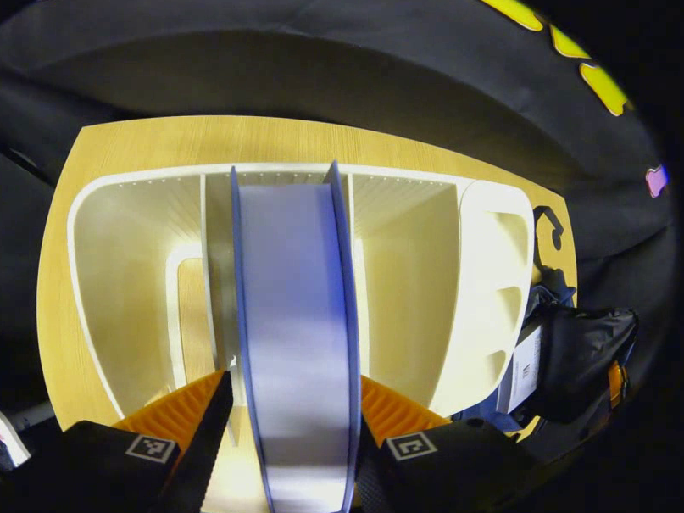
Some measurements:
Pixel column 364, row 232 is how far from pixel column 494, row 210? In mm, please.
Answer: 140 mm
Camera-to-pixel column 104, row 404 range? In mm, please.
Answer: 195 mm
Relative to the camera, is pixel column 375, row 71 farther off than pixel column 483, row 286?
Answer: Yes
